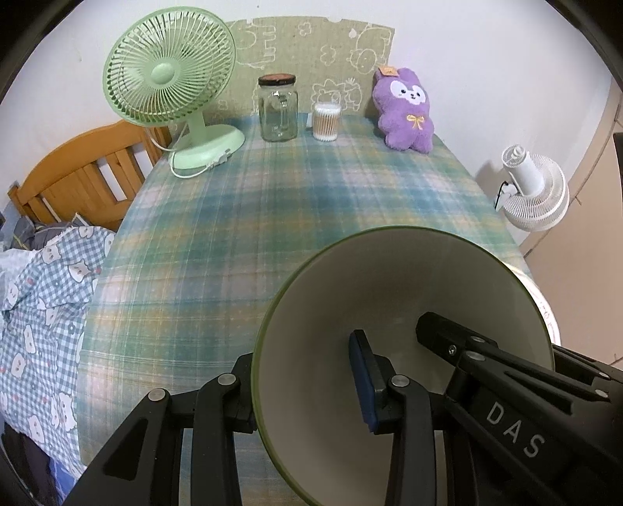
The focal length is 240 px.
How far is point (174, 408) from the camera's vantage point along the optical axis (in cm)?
6.2

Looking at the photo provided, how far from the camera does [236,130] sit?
1.436ft

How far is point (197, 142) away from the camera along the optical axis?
0.40 metres

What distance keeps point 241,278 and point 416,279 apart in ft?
0.66

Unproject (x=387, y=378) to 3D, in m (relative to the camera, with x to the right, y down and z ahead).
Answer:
(0.027, 0.039, 0.079)

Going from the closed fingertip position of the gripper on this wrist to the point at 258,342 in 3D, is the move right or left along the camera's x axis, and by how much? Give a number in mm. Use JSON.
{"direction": "left", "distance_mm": 19}

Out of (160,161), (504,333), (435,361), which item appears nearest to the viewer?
(504,333)

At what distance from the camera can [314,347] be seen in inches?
4.12

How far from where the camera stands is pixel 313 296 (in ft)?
0.33

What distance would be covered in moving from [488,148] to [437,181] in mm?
460

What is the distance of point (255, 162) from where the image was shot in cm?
39.3

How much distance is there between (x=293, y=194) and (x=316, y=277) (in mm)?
274

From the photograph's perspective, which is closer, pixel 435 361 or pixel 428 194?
pixel 435 361

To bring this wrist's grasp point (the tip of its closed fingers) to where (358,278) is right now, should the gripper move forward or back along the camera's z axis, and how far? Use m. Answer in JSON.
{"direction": "back", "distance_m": 0.018}

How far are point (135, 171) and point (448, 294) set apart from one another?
2.569 ft

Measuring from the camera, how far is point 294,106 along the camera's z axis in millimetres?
375

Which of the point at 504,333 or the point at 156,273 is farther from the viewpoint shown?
the point at 156,273

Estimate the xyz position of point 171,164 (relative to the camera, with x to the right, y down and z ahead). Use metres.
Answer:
(-0.280, -0.210, 0.375)

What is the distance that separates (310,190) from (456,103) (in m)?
0.54

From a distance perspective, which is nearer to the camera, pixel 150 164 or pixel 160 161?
pixel 160 161

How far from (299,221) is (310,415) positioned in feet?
0.85

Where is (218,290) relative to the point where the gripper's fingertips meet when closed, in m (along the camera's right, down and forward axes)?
(-0.109, -0.013, 0.126)

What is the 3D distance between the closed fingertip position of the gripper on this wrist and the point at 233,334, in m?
0.13

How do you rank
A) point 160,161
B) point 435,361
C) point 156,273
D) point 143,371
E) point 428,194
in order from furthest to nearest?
point 160,161, point 428,194, point 156,273, point 143,371, point 435,361

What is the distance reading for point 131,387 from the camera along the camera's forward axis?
7.23 inches

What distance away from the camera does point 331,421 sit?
99mm

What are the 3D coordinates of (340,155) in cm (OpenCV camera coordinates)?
(4.8, -21.8, 41.4)
